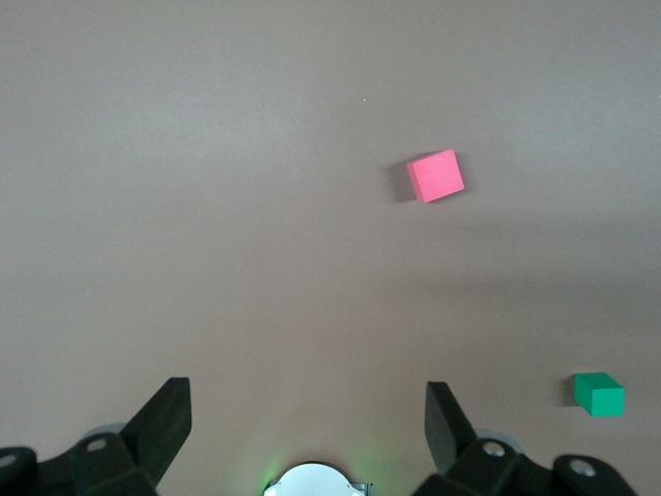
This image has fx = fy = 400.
Operator: Roughly how far is the spot at [153, 179] from the spot at [242, 58] in the actual scene? (Unit: inches) Leave out the unit.
Robot: 9.2
Operator: For the spot at [154, 63] and the spot at [477, 450], how much farther from the camera is the first? (Unit: inches) Leave out the unit.
Robot: 19.5
Operator: Estimate the distance from the camera to the spot at [242, 58]. (Unit: inches) Leave out the unit.
Robot: 23.4
Operator: Give the 3D distance separating the spot at [154, 63] and the spot at [306, 166]. (Unit: inches) Leave out the unit.
Robot: 10.8
Operator: how far is it the spot at [477, 450] to the spot at [39, 275]
(Unit: inches) Leave out the unit.
Robot: 31.0
Operator: Please report the distance between the lens and the spot at [39, 275]. (Unit: inches) Leave out the unit.
Robot: 26.7
Operator: Say the depth of the spot at [306, 166]. (Unit: inches) Leave out the unit.
Robot: 24.5
